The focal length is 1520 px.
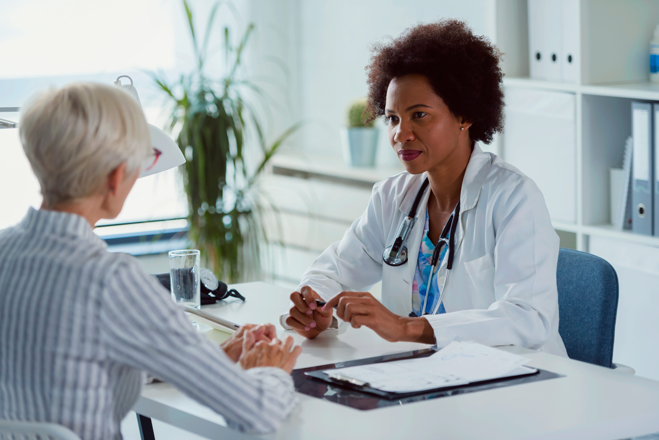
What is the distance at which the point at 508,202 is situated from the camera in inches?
148

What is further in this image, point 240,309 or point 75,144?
point 240,309

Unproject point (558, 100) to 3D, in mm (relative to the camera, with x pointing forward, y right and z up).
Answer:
(5516, 830, 433)

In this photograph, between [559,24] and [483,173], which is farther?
[559,24]

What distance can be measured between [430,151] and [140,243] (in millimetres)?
4941

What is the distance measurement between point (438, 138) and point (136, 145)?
6.24ft

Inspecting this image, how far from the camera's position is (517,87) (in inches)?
229

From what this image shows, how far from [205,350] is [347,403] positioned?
49 centimetres

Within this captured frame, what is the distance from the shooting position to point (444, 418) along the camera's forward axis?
8.19 feet

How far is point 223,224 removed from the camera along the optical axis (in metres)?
7.70

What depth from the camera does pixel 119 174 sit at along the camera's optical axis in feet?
7.50

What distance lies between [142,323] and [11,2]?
220 inches

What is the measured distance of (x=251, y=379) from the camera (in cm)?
231

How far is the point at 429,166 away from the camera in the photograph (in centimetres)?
410

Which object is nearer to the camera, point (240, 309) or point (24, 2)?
point (240, 309)

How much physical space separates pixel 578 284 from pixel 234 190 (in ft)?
13.1

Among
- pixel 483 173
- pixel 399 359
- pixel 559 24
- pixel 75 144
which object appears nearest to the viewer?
pixel 75 144

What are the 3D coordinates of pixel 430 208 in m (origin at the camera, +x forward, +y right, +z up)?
(4.34, 0.29, 0.03)

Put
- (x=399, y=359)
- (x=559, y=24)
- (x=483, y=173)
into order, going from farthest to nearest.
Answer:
1. (x=559, y=24)
2. (x=483, y=173)
3. (x=399, y=359)

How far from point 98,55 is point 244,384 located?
5905mm

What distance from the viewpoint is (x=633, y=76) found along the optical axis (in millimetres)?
5590

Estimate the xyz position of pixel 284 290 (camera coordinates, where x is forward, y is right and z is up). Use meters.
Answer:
(4.58, -0.13, -0.21)

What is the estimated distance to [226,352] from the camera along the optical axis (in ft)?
9.57
